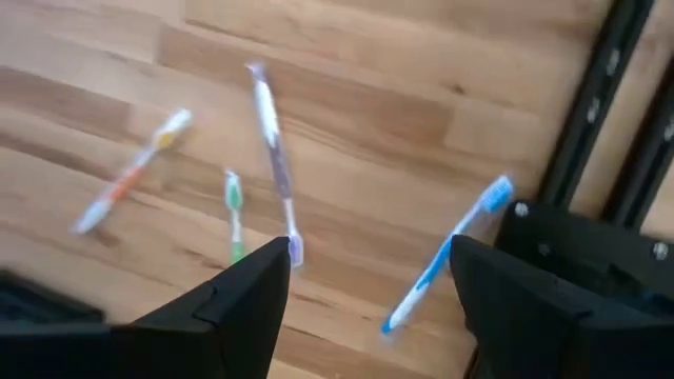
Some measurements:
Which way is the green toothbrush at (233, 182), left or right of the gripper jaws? left
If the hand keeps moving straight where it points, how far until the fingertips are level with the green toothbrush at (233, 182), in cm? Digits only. 21.9
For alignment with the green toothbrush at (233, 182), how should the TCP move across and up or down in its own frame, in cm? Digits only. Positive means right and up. [-12.0, -5.6]
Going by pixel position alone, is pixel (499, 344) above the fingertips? no
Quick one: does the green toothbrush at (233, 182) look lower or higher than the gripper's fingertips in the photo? higher
